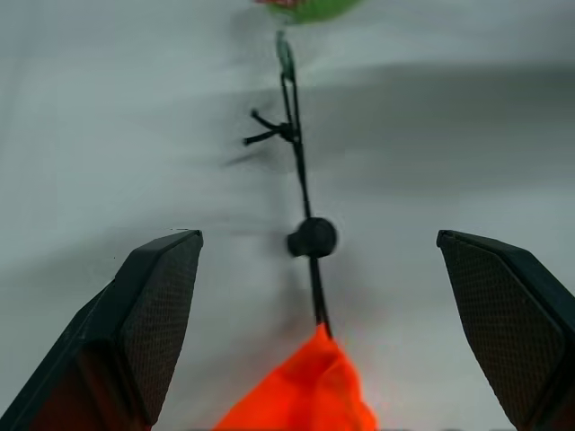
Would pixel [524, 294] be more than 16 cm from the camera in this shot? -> no
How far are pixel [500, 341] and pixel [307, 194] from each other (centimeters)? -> 10.4
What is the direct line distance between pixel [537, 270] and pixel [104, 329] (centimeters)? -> 8.2
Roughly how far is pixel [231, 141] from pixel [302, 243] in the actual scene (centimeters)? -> 7.4
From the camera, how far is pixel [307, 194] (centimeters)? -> 16.4
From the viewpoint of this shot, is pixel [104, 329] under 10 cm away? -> yes
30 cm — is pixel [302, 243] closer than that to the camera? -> yes
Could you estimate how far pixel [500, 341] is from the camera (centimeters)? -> 7.3
